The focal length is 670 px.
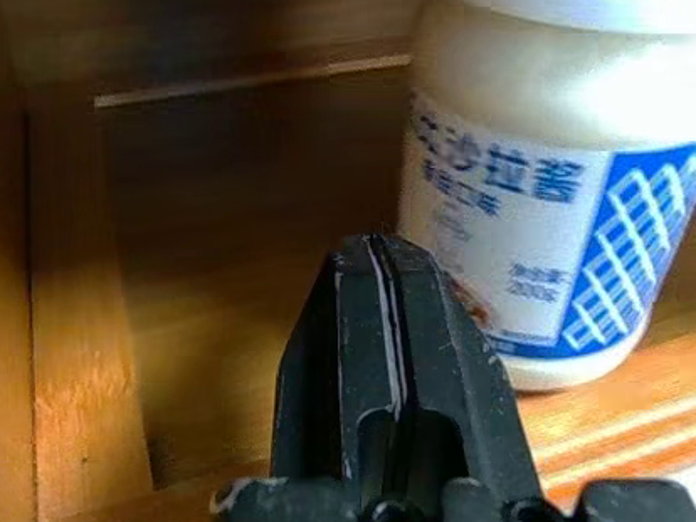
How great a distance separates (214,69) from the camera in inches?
9.42

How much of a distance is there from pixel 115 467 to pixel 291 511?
0.254ft

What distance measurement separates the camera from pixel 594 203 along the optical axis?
4.20 inches

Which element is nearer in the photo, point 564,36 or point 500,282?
point 564,36

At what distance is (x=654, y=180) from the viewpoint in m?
0.10

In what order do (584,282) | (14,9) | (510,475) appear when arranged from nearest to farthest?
(510,475), (584,282), (14,9)

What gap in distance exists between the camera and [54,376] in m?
0.14

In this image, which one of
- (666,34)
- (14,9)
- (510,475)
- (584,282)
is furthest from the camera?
(14,9)

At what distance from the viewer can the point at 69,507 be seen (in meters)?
0.12

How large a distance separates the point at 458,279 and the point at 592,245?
0.083 ft

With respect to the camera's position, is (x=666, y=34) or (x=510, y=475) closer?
(x=510, y=475)

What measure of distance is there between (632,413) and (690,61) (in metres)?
0.07

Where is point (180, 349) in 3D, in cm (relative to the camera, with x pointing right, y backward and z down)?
(-3.8, -14.8, 2.0)

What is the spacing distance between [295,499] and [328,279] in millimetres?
36

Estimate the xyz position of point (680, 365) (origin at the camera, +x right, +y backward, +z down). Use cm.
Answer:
(7.4, -15.0, 2.3)

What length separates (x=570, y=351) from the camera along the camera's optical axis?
132mm

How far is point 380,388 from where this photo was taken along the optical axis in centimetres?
7.5

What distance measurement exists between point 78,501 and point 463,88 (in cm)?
10.0

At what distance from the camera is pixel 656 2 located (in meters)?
0.09

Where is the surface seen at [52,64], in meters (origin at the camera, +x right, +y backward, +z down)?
(-0.102, -0.221, -0.068)

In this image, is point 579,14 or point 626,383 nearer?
point 579,14

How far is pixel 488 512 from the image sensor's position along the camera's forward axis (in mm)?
63
